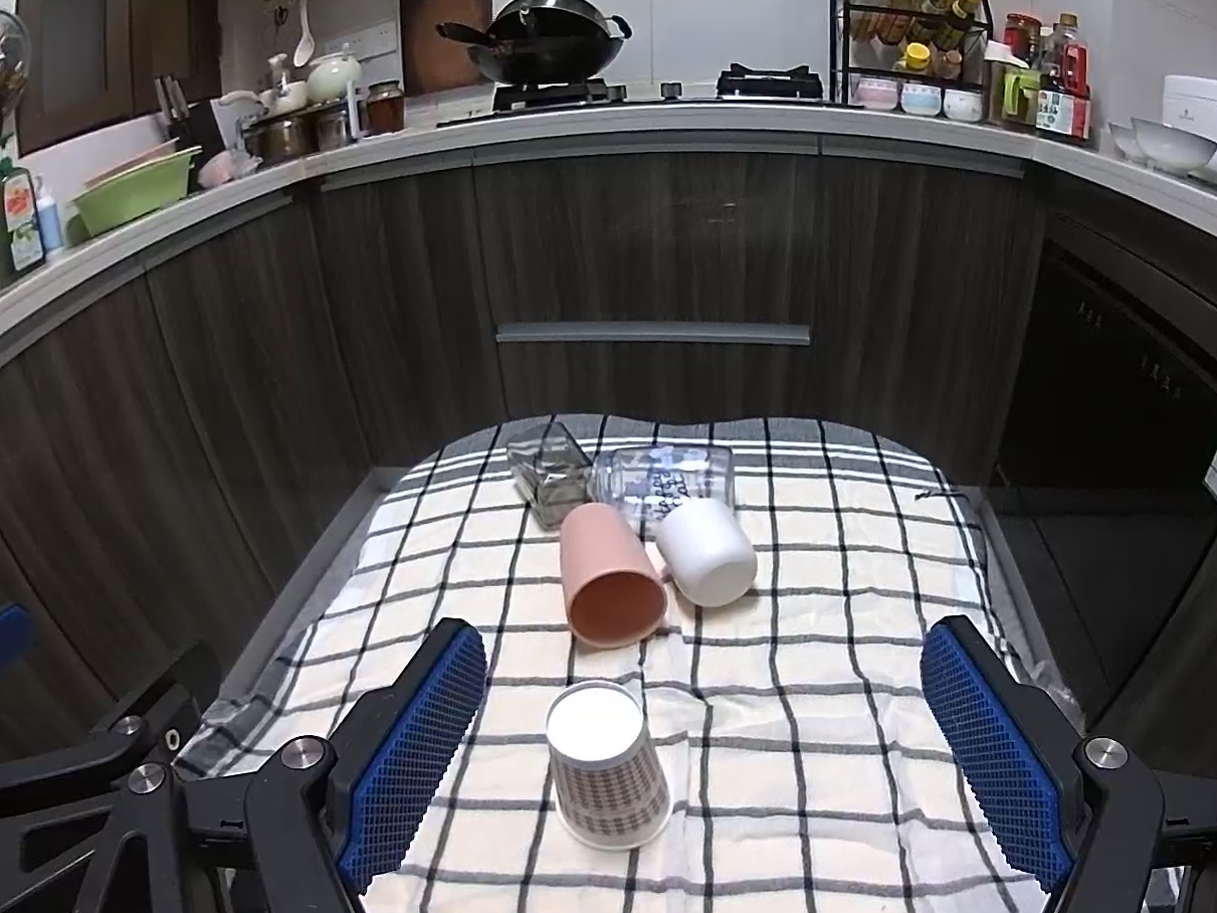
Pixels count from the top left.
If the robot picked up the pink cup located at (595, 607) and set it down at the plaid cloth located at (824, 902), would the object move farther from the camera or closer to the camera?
closer

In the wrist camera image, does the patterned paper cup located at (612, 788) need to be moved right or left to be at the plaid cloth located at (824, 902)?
right

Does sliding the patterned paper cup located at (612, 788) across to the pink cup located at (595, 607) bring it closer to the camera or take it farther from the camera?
farther

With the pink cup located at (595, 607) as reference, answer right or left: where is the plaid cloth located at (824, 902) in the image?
right

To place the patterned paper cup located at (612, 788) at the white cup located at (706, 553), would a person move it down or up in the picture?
up

